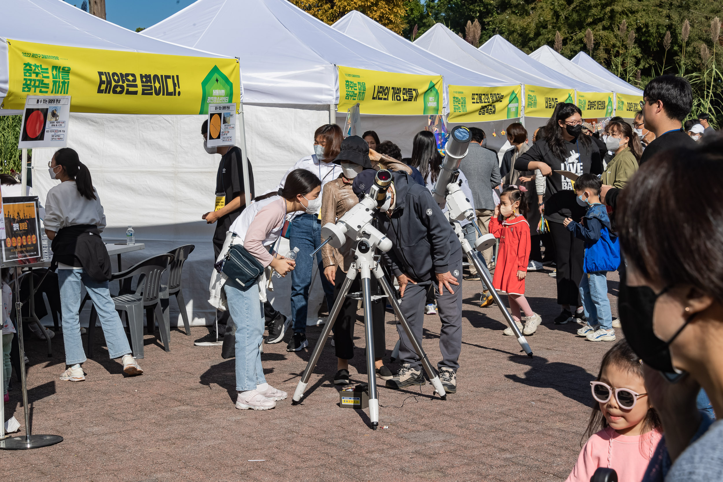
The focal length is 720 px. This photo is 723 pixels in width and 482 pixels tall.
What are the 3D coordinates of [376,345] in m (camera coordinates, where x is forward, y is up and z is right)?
(5.94, -0.86, 0.12)

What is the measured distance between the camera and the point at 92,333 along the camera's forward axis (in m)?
6.71

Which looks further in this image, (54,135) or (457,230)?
(457,230)

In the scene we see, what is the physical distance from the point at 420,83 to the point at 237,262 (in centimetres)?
530

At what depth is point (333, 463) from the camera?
400cm

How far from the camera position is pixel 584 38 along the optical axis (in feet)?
89.8

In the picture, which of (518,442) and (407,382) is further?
(407,382)

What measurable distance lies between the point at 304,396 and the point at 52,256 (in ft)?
7.93

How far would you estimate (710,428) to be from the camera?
874 millimetres

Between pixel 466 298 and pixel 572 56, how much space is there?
2259 cm

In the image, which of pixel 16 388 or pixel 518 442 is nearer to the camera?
pixel 518 442

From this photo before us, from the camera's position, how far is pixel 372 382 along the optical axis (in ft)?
14.9

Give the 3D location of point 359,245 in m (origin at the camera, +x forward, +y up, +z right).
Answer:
(4.63, -0.03, -0.02)

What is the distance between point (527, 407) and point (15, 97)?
4.18 m

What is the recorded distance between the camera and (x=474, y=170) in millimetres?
9672

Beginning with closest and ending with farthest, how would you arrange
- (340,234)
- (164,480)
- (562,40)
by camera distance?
(164,480) → (340,234) → (562,40)

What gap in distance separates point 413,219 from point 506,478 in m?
1.94

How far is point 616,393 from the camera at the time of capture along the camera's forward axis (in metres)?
2.35

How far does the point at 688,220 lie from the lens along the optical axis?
0.86 m

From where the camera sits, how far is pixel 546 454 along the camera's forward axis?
4039mm

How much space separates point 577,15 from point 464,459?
2769 centimetres

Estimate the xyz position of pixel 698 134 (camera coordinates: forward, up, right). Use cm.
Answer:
(969, 143, 454)

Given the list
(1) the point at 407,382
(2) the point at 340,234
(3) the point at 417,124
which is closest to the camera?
(2) the point at 340,234
